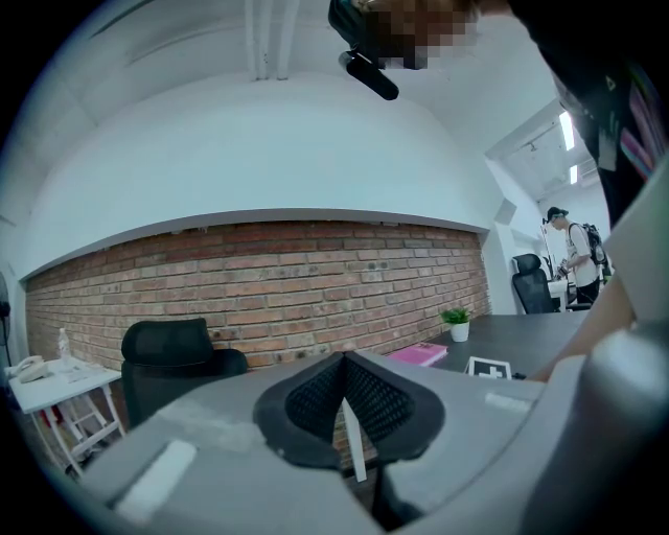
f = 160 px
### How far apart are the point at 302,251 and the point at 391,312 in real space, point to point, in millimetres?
513

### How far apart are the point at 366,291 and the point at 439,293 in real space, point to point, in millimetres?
488

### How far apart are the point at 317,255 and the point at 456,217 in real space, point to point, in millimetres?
893

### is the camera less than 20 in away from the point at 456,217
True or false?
False.

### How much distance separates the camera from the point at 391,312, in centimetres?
73.4

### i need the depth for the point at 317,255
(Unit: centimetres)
69.5

